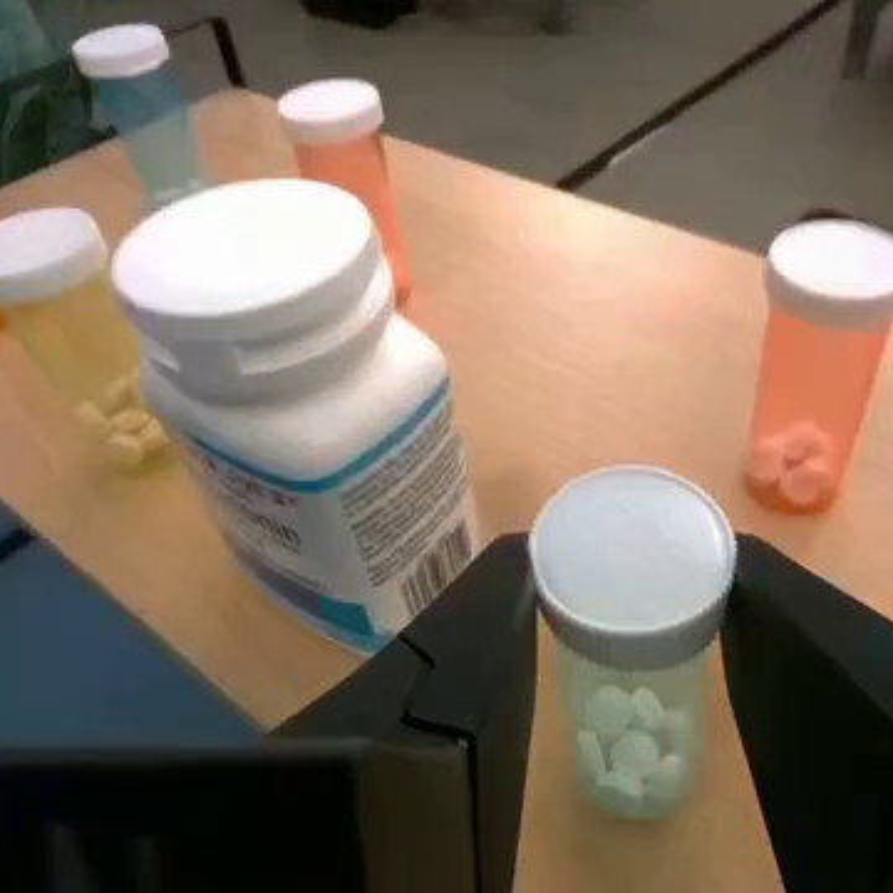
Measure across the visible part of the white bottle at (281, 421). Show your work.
Physical size ≈ 4.5 cm
Edges: (192, 469), (433, 342)
Apparent size = sqrt((433 - 192)^2 + (469 - 342)^2) = 272 px
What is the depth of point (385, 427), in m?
0.126
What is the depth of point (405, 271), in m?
0.247
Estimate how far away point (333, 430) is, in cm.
12.1
